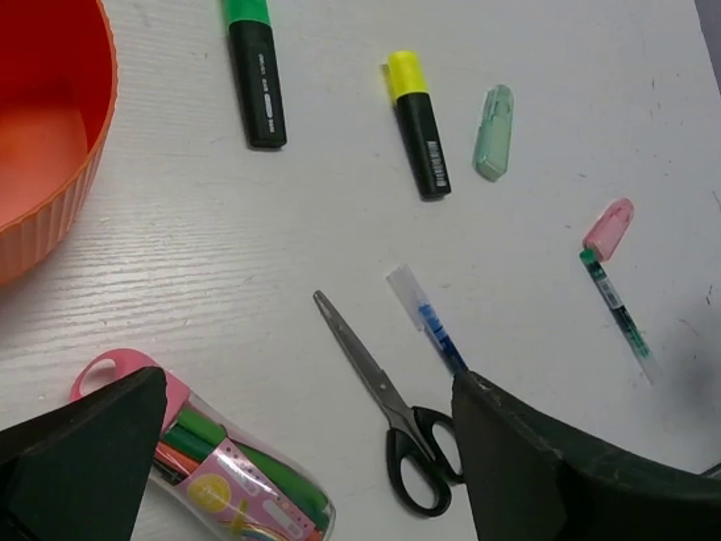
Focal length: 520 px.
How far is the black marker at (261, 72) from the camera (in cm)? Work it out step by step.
Actual span ~ 2.4 cm
Endpoints: (236, 76), (276, 70)
Apparent span = sqrt((276 - 236)**2 + (76 - 70)**2) = 40 px
Depth = focal length * actual span / apparent span = 520 * 2.4 / 40 = 31.2 cm
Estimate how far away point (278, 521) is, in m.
0.231
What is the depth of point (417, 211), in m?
0.364
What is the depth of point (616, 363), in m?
0.450
